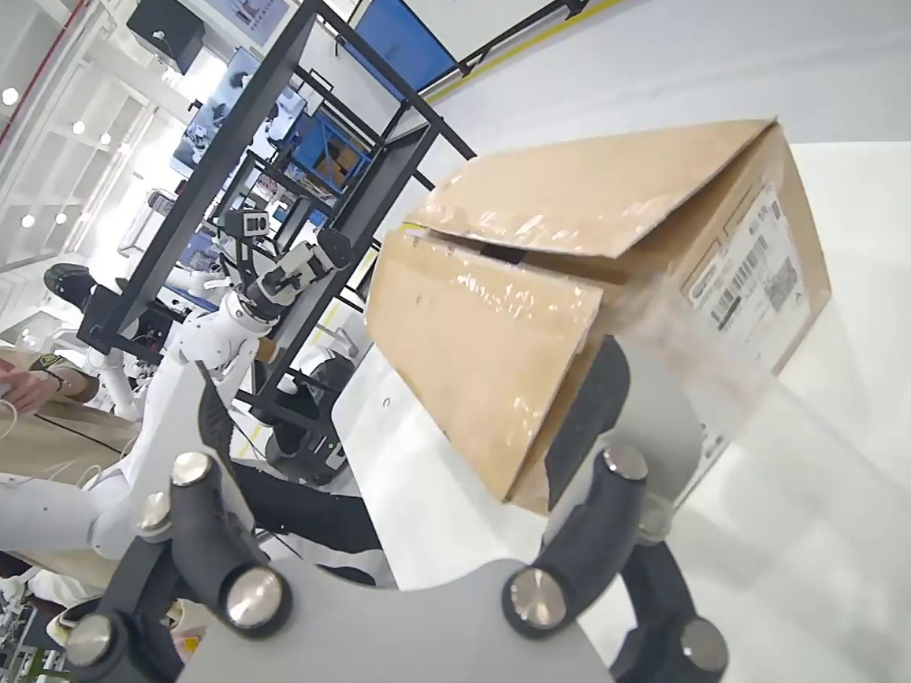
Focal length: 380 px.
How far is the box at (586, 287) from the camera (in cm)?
23.3
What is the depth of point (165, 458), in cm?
8.7
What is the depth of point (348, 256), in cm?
56.5
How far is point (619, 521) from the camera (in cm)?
6.6
